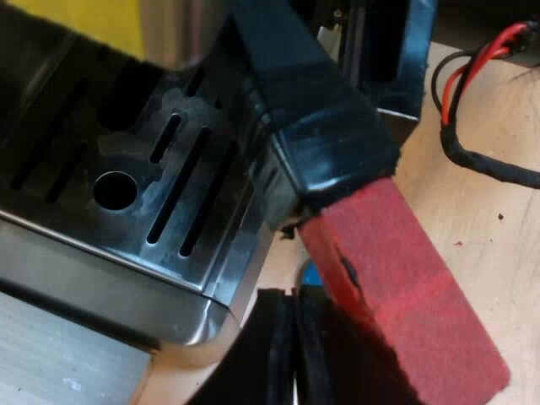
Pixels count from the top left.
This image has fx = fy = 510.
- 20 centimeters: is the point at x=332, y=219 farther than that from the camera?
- no
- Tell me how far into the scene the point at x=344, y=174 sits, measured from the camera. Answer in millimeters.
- 101 millimeters
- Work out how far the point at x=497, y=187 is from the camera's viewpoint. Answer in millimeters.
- 346 millimeters
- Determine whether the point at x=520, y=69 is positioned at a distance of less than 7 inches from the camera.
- no
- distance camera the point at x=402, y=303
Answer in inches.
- 3.8 inches
